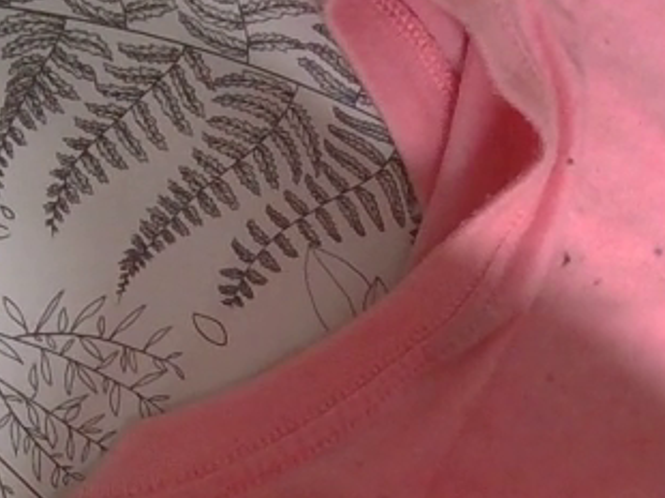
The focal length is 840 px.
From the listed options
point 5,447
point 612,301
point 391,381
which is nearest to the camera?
point 5,447

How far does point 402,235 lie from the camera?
0.626ft

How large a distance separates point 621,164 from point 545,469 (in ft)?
0.26

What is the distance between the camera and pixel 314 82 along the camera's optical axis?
7.19 inches

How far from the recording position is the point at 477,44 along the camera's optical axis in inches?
6.93

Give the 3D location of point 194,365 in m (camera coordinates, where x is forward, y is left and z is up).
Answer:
(0.178, 0.029, -0.025)

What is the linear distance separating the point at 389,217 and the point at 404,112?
2.3 centimetres

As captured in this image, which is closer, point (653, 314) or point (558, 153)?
point (558, 153)

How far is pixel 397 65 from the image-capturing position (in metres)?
0.19

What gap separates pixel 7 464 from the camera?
0.550 ft

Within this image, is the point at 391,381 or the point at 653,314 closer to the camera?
the point at 391,381

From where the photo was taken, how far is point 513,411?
8.00 inches

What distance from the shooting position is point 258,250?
0.594 feet

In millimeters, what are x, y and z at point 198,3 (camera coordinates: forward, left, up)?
(174, 27, 49)

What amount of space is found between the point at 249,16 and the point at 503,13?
2.05 inches

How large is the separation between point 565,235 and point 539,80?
0.132ft

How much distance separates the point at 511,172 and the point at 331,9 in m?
0.05

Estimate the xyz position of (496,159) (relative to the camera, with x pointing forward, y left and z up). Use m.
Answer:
(0.188, -0.037, 0.020)

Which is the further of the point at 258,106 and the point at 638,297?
the point at 638,297

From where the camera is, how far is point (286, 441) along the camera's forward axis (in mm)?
180

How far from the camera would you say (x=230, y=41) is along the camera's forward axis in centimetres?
17.7

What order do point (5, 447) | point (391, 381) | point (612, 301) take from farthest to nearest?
point (612, 301) > point (391, 381) > point (5, 447)

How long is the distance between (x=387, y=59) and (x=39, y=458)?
11.1 cm
